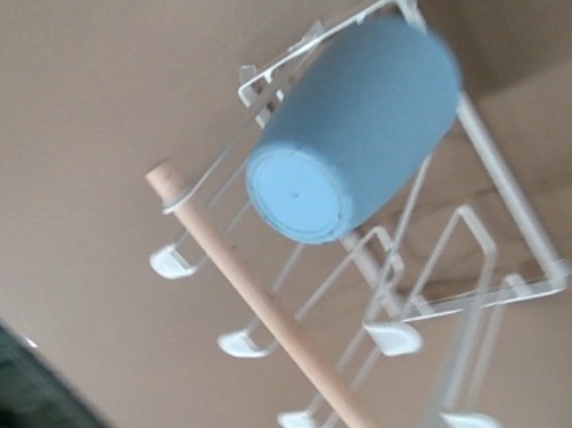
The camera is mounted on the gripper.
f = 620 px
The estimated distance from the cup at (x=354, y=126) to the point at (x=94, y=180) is 15.1 inches.
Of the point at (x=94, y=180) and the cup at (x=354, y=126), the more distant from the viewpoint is the point at (x=94, y=180).
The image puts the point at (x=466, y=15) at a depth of 14.0 inches.
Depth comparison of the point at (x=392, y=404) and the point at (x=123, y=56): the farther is the point at (x=392, y=404).
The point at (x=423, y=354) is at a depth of 21.1 inches.
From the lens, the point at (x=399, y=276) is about 19.2 inches away.
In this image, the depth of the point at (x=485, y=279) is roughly 16.9 inches.
